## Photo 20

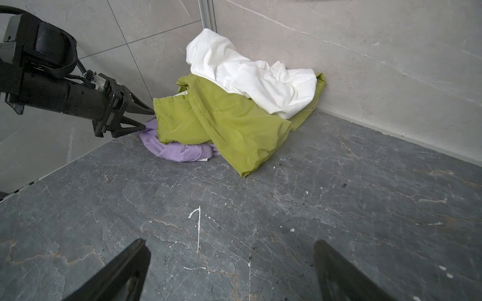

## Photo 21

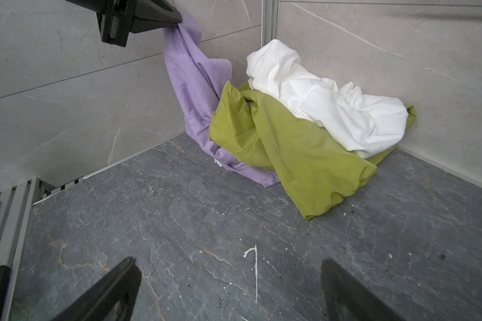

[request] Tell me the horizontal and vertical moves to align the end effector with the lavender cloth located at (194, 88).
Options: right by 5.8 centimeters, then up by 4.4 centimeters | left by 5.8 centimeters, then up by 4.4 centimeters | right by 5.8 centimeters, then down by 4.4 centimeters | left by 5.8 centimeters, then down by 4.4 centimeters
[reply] left by 5.8 centimeters, then up by 4.4 centimeters
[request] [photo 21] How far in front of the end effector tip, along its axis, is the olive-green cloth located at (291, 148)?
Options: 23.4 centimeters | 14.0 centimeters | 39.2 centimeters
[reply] 23.4 centimeters
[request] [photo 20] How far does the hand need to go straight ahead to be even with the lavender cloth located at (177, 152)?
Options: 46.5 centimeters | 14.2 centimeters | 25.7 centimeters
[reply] 25.7 centimeters
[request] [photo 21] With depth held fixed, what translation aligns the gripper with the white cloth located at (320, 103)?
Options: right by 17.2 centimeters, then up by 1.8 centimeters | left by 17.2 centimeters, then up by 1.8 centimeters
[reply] right by 17.2 centimeters, then up by 1.8 centimeters
